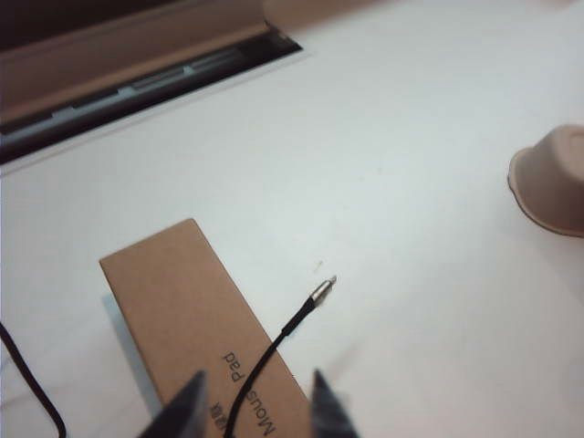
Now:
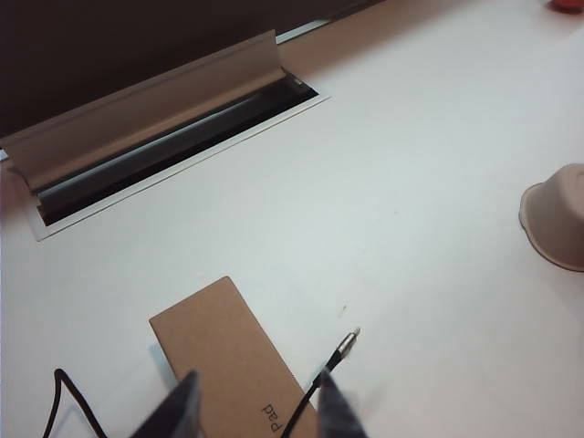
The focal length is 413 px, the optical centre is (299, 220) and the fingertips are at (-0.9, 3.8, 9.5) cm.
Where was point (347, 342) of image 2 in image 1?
[322, 290]
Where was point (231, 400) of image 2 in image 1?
[188, 347]
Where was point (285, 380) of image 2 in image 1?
[250, 327]
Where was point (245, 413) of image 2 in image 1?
[203, 361]
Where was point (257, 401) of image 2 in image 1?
[218, 348]
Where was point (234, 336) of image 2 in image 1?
[195, 280]
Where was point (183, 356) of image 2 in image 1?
[136, 299]
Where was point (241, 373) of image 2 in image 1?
[201, 319]
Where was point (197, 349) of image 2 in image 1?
[153, 293]
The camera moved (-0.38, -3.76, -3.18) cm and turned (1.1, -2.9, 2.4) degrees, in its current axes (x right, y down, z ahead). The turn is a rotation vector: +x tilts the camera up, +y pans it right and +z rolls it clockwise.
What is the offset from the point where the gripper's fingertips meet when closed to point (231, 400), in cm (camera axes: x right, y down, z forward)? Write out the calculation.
In image 1: (188, 347)
Lens distortion: small
Without the rotation = (188, 347) rotated by (-1.1, 2.9, -2.4) degrees = (215, 358)
Parallax in y = 358 − 400 = -42 px
Pixels from centre = 358 − 220 = 138 px
Depth = (focal length × move down − pixels from centre × move ahead) ÷ parallax = (413 × (-3.76) − 138 × (-3.18)) ÷ (-42) = (-1552.88 − (-438.84)) ÷ (-42) = -1114.04 ÷ (-42) = 26.5 cm
Right of the camera = (x − centre x) × depth ÷ focal length = (231 − 299) × 26.5 ÷ 413 = -4.4 cm
Down from the camera = (y − centre y) × depth ÷ focal length = (400 − 220) × 26.5 ÷ 413 = 11.5 cm
Offset = (right, down, depth) − fingertips = (-4.4, 11.5, 26.5) − (-0.9, 3.8, 9.5) = (-3.5, 7.7, 17.0) cm
Between the fingers? no
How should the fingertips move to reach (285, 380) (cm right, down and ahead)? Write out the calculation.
In image 1: (250, 327)
Lens distortion: small
Without the rotation = (250, 327) rotated by (-1.1, 2.9, -2.4) degrees = (276, 337)
Parallax in y = 337 − 380 = -43 px
Pixels from centre = 337 − 220 = 117 px
Depth = (focal length × move down − pixels from centre × move ahead) ÷ parallax = (413 × (-3.76) − 117 × (-3.18)) ÷ (-43) = (-1552.88 − (-372.06)) ÷ (-43) = -1180.82 ÷ (-43) = 27.5 cm
Right of the camera = (x − centre x) × depth ÷ focal length = (285 − 299) × 27.5 ÷ 413 = -0.9 cm
Down from the camera = (y − centre y) × depth ÷ focal length = (380 − 220) × 27.5 ÷ 413 = 10.7 cm
Offset = (right, down, depth) − fingertips = (-0.9, 10.7, 27.5) − (-0.9, 3.8, 9.5) = (0.0, 6.9, 18.0) cm
Between the fingers? no
